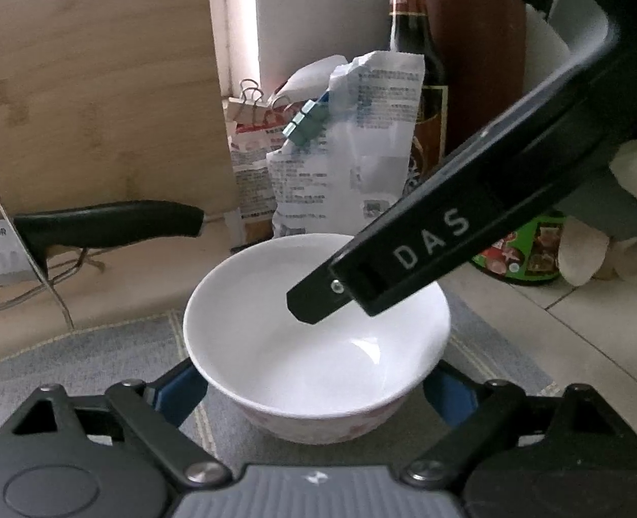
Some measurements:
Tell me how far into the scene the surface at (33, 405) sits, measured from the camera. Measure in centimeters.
~6.8cm
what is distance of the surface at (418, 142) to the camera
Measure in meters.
~0.284m
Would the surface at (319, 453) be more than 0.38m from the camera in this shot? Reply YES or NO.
NO
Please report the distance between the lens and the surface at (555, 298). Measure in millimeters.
~239mm
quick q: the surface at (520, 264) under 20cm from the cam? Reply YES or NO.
NO
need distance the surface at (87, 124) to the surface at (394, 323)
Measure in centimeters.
~22.8cm
